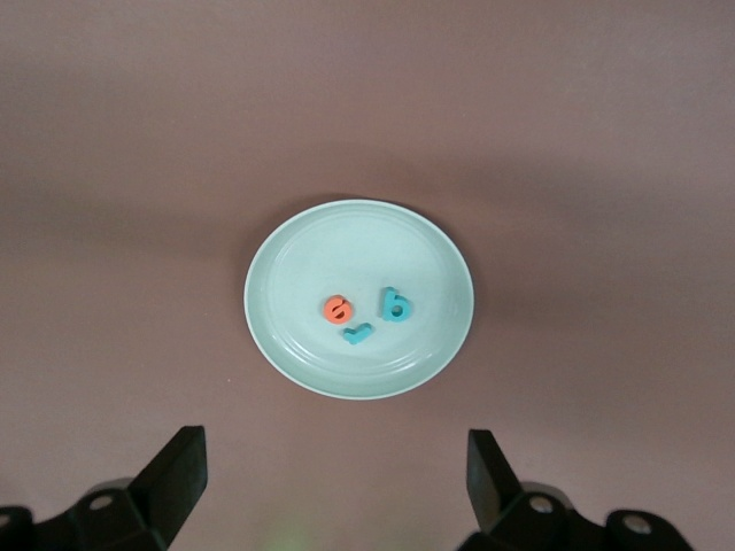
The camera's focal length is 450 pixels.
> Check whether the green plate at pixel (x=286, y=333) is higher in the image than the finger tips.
Yes.
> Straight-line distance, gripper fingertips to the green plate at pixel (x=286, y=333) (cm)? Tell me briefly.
Around 26.4 cm to the green plate at pixel (x=286, y=333).
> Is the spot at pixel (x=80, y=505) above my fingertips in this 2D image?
No.
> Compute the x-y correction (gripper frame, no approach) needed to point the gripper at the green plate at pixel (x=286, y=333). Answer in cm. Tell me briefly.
Shift 6.6 cm to the left and 2.3 cm down.
